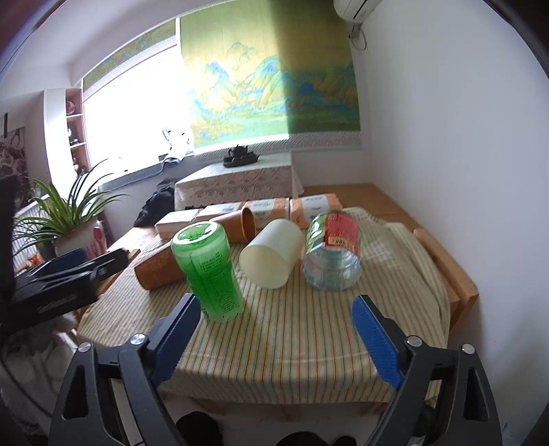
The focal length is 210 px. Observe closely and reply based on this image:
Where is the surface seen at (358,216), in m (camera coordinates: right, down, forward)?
(0.190, -0.048, 0.460)

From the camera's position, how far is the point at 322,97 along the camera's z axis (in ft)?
4.66

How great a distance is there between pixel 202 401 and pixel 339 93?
2110mm

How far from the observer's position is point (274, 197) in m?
1.16

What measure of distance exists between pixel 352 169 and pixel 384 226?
4.751ft

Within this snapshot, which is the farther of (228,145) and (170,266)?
(228,145)

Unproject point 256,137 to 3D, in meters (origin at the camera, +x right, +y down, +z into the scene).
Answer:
(-0.165, -0.844, 1.632)

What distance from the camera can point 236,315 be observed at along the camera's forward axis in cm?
26.4

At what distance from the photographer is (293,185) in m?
1.10

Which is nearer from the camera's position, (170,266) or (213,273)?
(213,273)

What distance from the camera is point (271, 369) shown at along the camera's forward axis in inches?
7.54

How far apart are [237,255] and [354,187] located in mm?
1553

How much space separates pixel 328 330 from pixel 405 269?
0.16m

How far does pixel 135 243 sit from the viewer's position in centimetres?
125.2

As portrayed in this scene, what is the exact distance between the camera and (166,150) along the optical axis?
2.21 metres

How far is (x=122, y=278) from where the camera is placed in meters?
0.36

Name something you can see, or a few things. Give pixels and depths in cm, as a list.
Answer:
- striped tablecloth (291, 329): 23.7 cm
- white cup (269, 252): 27.4 cm
- red-green label (342, 230): 27.3 cm
- green bottle (209, 271): 21.7 cm

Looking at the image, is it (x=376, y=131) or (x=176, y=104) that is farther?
(x=176, y=104)
